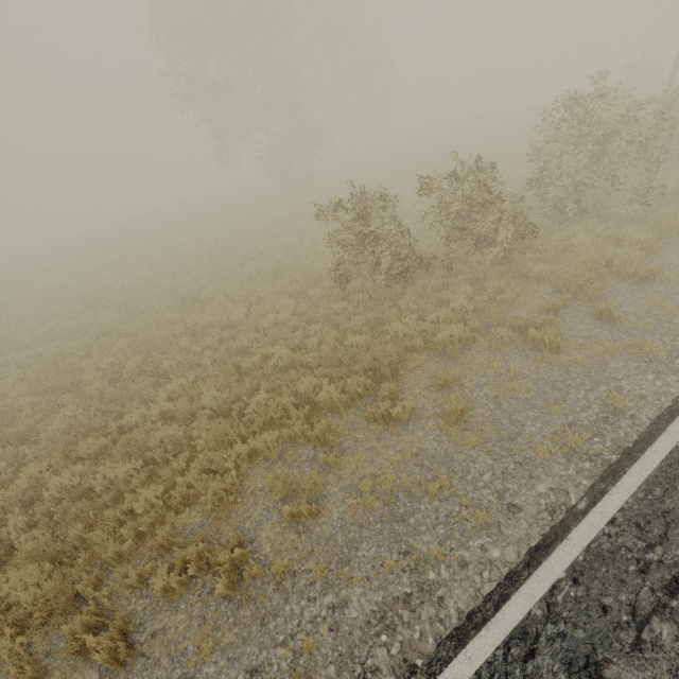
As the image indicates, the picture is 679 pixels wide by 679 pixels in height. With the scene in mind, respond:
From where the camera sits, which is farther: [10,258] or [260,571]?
[10,258]

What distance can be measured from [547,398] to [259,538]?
15.9ft

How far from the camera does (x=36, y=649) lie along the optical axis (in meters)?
4.18

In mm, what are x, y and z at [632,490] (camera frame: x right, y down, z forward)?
(3384, 1744, 3916)

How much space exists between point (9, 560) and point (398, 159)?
2916cm

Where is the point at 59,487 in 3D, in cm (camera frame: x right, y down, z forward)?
(-507, 268, 616)

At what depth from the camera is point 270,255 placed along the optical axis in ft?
49.2

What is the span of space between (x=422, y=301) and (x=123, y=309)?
12114 mm

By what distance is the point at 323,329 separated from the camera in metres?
8.49

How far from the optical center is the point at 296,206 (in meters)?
21.6

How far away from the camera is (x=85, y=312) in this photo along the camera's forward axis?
1484cm

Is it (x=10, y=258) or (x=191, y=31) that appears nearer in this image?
(x=191, y=31)

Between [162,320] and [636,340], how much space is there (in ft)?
40.0

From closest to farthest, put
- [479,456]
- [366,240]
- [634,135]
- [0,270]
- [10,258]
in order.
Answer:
[479,456], [366,240], [634,135], [0,270], [10,258]

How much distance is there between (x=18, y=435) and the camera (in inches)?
322

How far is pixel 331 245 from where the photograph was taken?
916 centimetres

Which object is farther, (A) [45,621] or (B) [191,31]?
(B) [191,31]

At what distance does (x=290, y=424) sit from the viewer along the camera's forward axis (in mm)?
6293

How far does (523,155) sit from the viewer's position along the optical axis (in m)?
17.9

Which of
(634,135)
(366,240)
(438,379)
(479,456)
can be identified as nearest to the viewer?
(479,456)
